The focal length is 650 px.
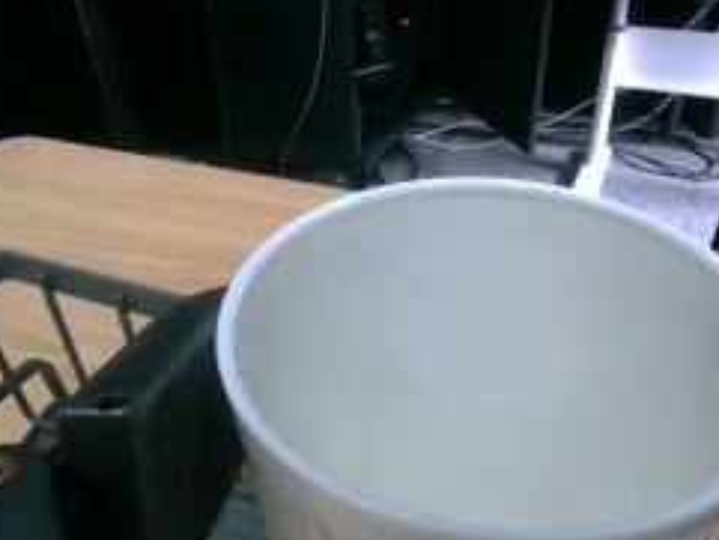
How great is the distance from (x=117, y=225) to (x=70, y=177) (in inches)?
3.43

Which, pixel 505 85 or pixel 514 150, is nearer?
pixel 505 85

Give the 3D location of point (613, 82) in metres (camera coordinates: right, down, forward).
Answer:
(0.618, -0.457, 1.543)

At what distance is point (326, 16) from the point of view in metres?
1.294

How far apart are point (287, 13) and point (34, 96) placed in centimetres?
50.5

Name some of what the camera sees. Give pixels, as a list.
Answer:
- blank white paper cup (505, 434)

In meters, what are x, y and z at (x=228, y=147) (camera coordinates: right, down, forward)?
(-0.289, -0.272, 1.496)

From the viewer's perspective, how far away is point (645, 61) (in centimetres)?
149.1

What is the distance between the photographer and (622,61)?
1.514m

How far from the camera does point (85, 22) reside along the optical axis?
1259 mm

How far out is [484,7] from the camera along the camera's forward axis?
5.255ft

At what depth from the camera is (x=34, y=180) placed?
1.558ft

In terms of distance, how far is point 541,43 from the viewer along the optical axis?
142.1 cm

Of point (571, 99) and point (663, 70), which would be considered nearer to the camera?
point (663, 70)

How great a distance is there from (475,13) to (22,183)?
4.657ft

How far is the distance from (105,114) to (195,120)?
18.7cm

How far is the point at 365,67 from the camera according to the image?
1.645 metres

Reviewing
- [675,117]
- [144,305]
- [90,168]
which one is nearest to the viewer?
[144,305]
